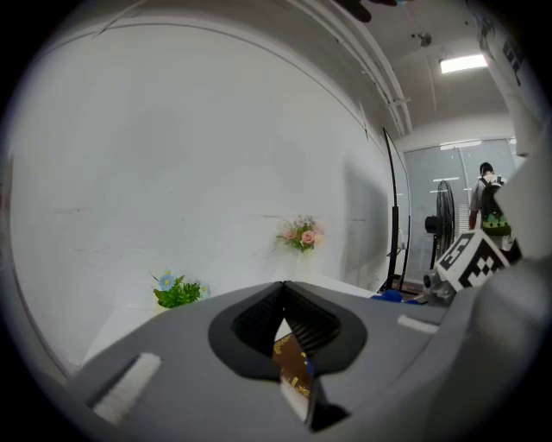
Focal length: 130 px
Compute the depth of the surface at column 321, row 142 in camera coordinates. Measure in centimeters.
69.9

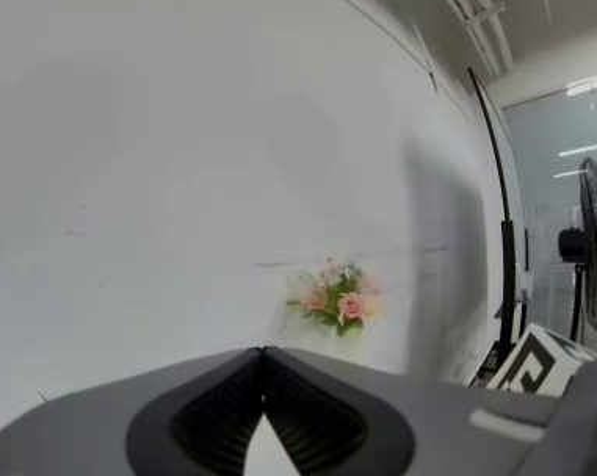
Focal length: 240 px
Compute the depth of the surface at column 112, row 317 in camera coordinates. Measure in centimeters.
27.0

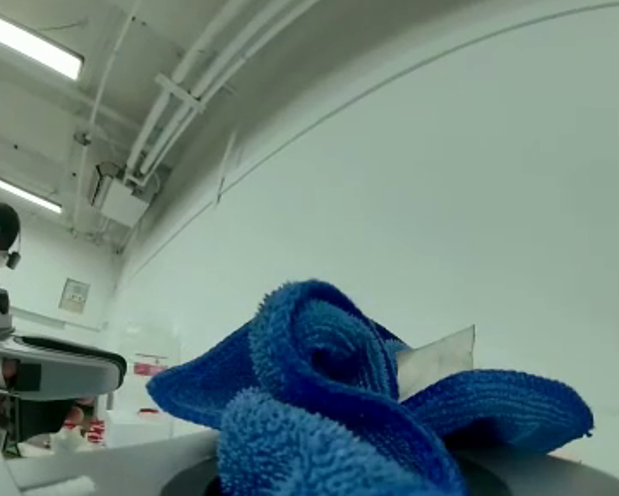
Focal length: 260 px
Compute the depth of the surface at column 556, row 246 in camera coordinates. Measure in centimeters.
33.9

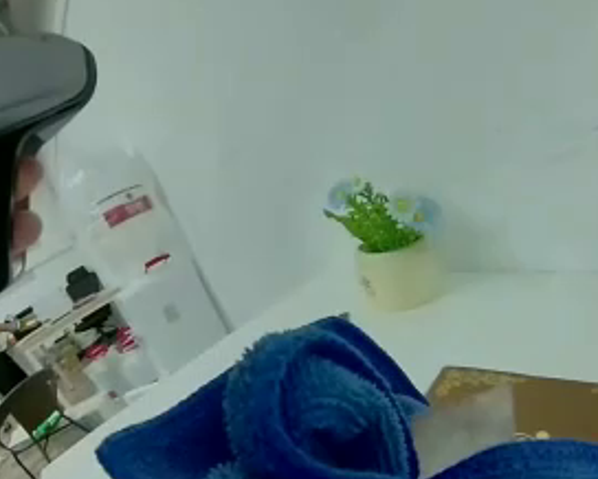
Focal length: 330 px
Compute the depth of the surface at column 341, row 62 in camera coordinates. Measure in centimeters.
48.5

